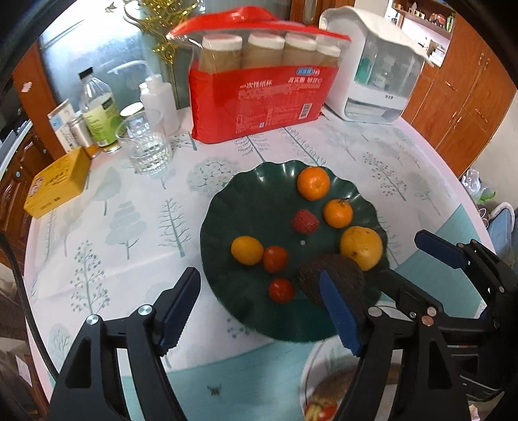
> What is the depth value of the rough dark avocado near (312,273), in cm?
18.4 centimeters.
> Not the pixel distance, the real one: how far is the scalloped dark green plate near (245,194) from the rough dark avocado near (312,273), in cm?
13.7 centimeters.
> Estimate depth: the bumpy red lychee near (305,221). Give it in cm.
22.8 centimeters.
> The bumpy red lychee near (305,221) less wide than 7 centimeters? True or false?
True.
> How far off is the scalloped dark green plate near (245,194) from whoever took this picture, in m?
0.266 meters.
